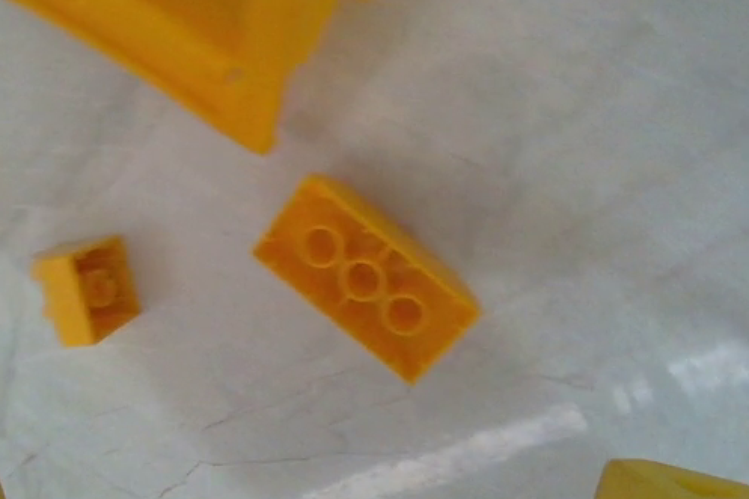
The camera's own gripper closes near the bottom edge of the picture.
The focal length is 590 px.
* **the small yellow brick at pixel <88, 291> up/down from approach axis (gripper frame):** down 0.9 inches
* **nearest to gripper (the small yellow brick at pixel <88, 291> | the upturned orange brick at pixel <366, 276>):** the upturned orange brick
